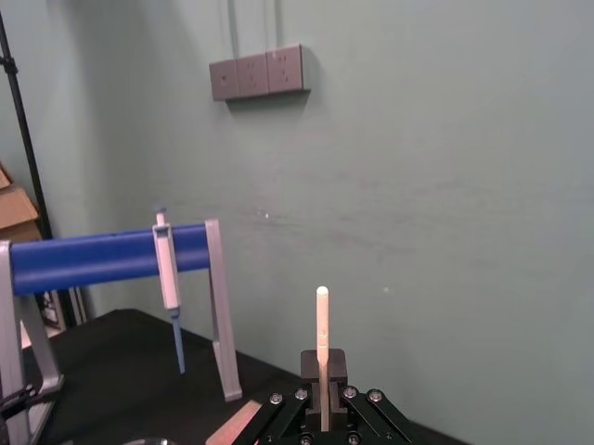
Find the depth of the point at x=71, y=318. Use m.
1.495
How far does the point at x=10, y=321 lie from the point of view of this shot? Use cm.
46.9
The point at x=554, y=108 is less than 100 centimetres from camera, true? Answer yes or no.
yes
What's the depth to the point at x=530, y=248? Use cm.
63.1
